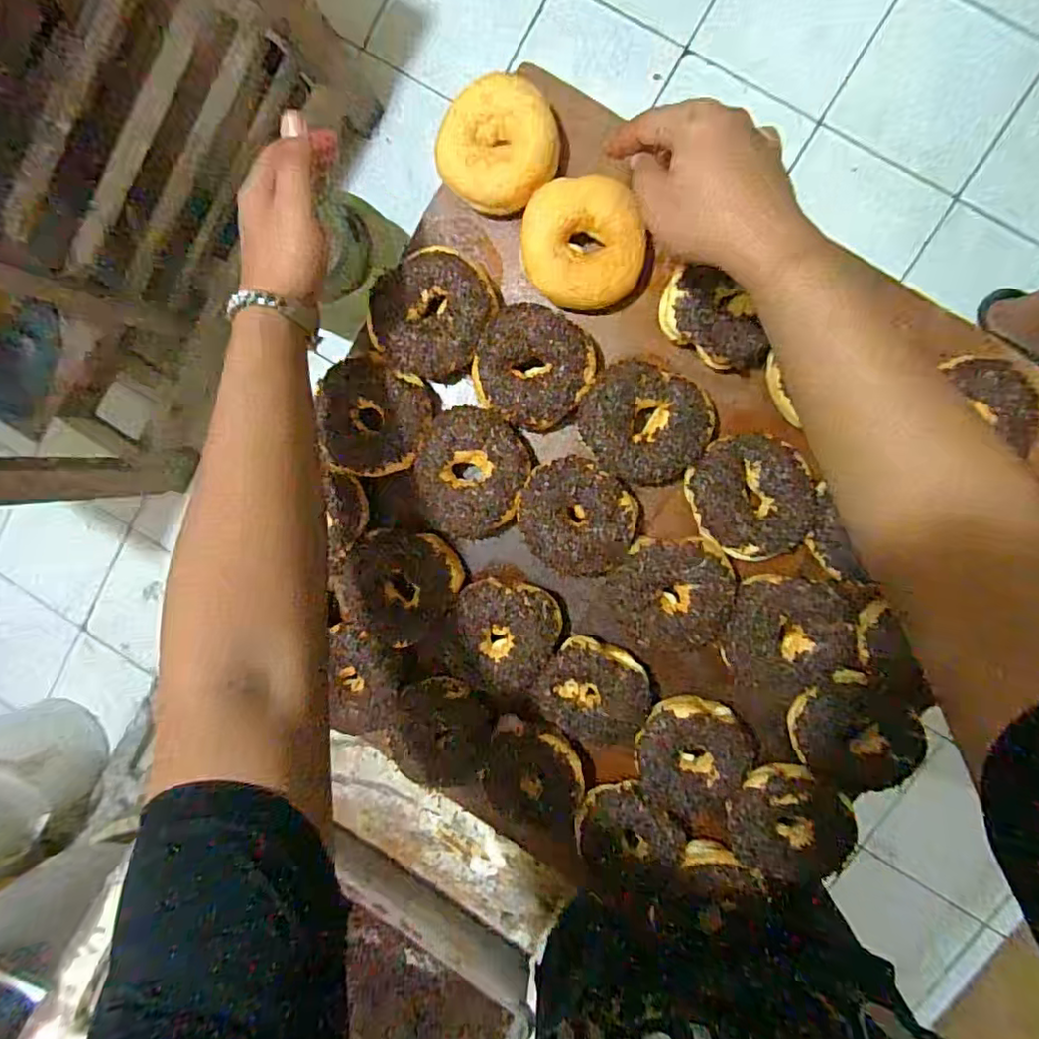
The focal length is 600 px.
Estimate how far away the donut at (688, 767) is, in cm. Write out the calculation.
Edges: (730, 707), (683, 825)
True size ~ 10.6 cm
Size in pixels = sqrt((730 - 683)**2 + (825 - 707)**2) = 127 px
Distance from the camera = focal length * true size / size in pixels = 600 * 10.6 / 127 = 50.1 cm
